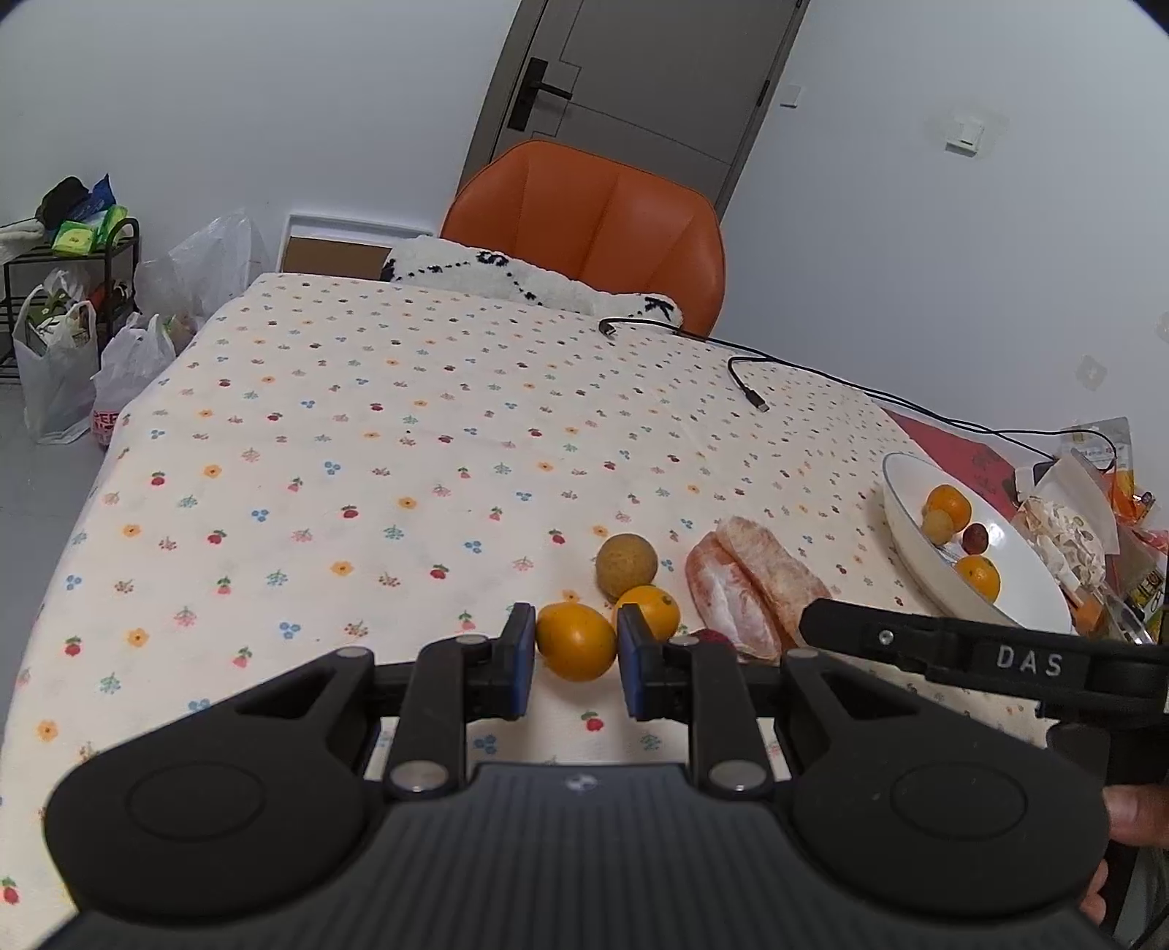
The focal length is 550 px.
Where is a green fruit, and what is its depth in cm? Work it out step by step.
Position in the image: (627, 559)
Opposite edges: (597, 577), (653, 548)
Span in pixels = √((653 − 597)² + (577 − 548)²) = 63 px
Physical span ≈ 2.6 cm
Distance = focal length × physical span ÷ span in pixels = 550 × 2.6 ÷ 63 = 22.7 cm
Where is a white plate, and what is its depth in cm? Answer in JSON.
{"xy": [1029, 601], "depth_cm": 31.9}
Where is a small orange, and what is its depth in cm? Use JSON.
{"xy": [947, 499], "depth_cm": 36.3}
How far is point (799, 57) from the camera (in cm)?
127.4
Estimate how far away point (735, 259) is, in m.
1.62
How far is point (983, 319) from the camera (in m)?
0.87
